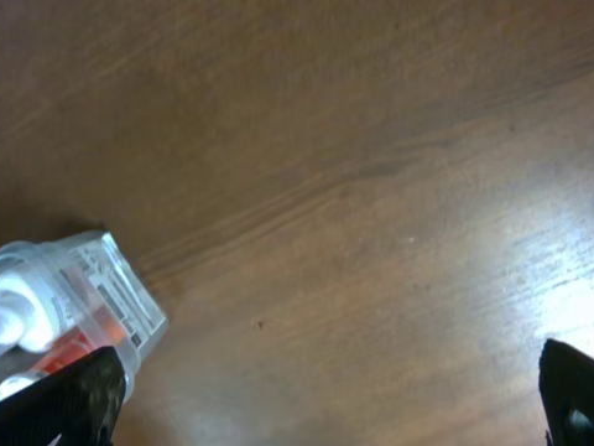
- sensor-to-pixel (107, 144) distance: 348 mm
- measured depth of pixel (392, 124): 319 mm
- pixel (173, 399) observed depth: 401 mm
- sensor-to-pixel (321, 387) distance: 380 mm
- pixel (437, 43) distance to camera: 303 mm
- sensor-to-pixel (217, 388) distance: 393 mm
